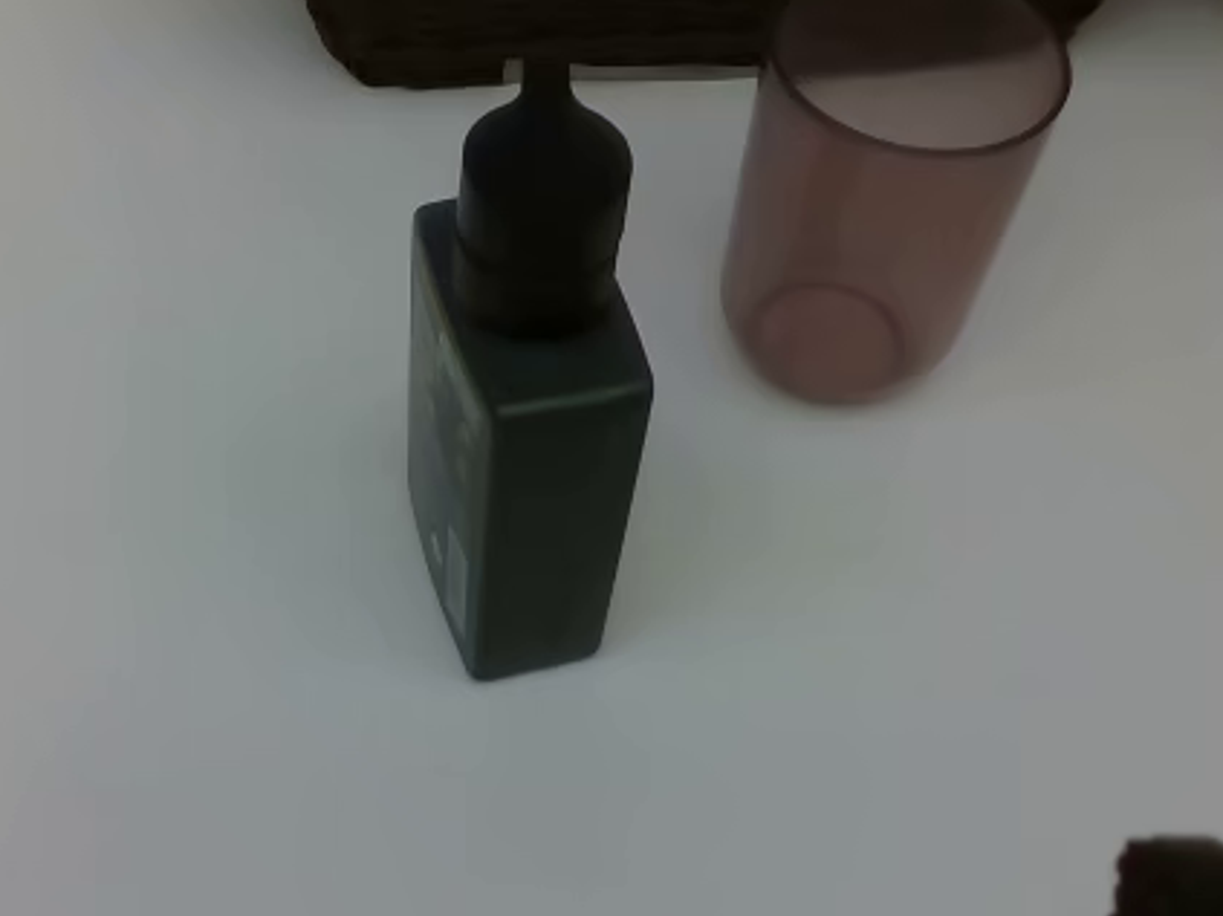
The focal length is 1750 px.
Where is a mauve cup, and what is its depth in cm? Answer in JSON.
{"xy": [912, 93], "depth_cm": 41.4}
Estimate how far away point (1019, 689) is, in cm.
41.8
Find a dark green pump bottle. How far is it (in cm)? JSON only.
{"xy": [533, 374], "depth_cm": 33.7}
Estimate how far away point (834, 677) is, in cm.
41.7
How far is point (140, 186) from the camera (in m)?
0.503
